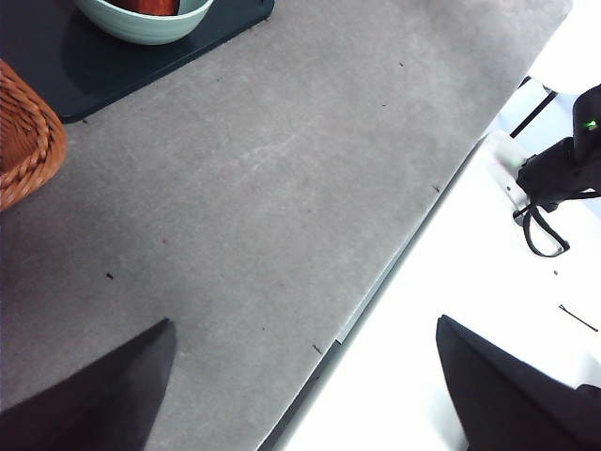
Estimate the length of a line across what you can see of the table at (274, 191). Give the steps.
True size ≈ 25.5 cm
Opposite edges: (136, 92), (381, 268)
Size in the image = √((381 - 136)² + (268 - 92)²) = 302 px
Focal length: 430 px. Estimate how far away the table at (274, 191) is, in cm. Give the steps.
Depth = focal length × true size / size in the image = 430 × 25.5 / 302 = 36.3 cm
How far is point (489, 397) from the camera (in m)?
0.091
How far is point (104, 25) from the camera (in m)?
0.323
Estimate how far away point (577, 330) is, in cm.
45.3
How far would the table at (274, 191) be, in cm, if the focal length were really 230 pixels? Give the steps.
Depth = focal length × true size / size in the image = 230 × 25.5 / 302 = 19.4 cm
